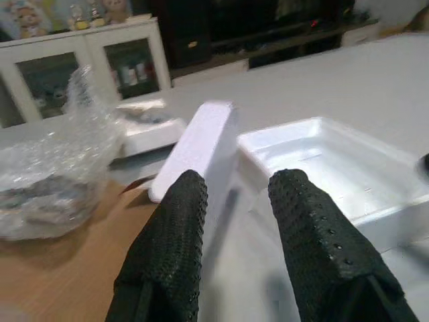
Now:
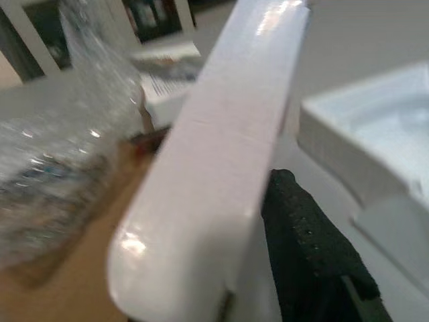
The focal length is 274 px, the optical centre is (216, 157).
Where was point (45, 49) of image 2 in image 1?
[31, 101]
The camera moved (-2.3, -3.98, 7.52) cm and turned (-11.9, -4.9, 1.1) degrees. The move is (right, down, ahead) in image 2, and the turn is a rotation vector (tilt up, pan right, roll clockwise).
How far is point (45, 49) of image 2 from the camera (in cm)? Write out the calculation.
Match in image 1: (31, 101)
Lens distortion: small
Corrected for the turn = (31, 101) rotated by (11.9, 4.9, -1.1) degrees = (51, 47)
Parallax in x = 51 − 45 = 6 px, too small to triangulate
Depth ≈ 96.8 cm
